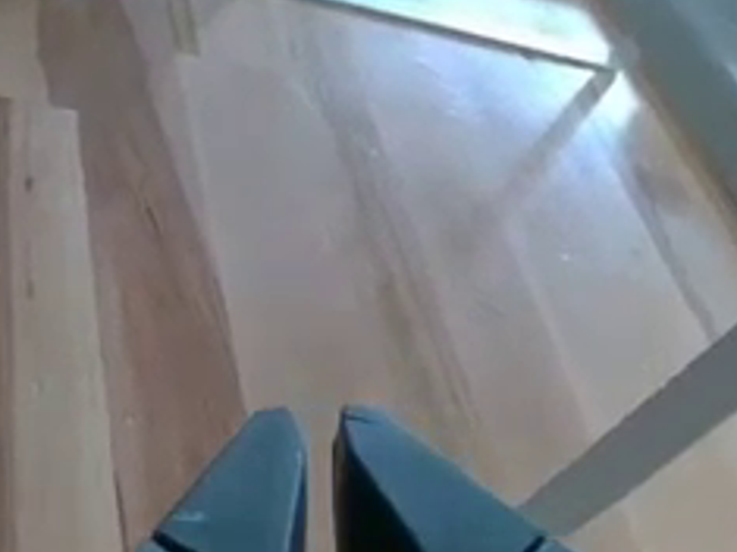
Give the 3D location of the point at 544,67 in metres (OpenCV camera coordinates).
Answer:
(0.089, -0.109, 0.546)

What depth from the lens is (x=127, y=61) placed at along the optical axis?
1.273 ft

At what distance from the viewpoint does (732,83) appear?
0.227 m

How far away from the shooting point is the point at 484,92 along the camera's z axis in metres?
0.500

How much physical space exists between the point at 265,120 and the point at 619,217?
176mm

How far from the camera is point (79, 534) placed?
0.833ft

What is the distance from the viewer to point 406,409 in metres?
0.340

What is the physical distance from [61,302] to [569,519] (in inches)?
6.13

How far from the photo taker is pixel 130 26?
15.85 inches

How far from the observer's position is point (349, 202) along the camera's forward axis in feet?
1.302

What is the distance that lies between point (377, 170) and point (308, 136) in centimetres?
3.2

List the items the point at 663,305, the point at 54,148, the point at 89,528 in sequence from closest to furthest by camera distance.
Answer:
1. the point at 89,528
2. the point at 54,148
3. the point at 663,305

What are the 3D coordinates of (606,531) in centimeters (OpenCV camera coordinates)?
(7.7, 8.4, 34.6)

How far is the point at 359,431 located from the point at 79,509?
0.182m

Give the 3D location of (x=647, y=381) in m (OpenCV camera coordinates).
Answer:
(0.106, 0.040, 0.410)

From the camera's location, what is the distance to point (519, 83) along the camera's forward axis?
0.523m

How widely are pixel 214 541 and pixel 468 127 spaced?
41.5cm

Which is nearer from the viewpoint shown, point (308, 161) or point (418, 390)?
point (418, 390)

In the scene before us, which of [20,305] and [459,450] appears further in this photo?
[459,450]

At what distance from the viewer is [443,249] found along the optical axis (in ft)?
1.330

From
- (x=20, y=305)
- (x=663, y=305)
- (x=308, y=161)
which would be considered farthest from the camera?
(x=663, y=305)

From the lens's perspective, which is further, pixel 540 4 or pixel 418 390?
pixel 540 4

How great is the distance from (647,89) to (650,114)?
0.027 metres
